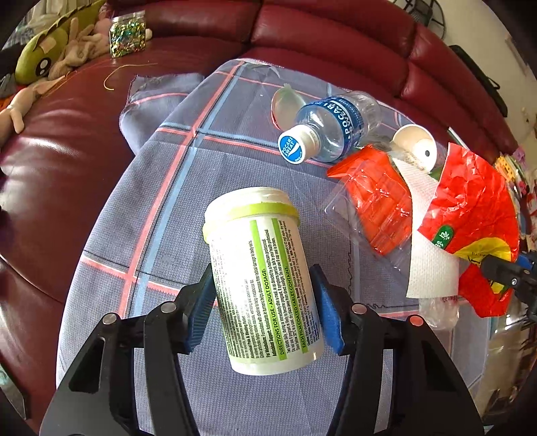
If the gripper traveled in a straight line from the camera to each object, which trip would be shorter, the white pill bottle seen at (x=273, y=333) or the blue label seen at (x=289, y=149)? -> the white pill bottle
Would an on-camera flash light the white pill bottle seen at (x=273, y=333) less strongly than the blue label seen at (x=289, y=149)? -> no
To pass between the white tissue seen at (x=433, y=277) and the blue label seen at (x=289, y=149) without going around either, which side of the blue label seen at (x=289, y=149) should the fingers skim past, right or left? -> right
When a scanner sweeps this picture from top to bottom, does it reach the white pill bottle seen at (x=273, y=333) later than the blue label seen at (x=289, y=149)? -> yes
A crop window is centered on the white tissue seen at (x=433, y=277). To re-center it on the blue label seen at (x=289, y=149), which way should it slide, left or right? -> left
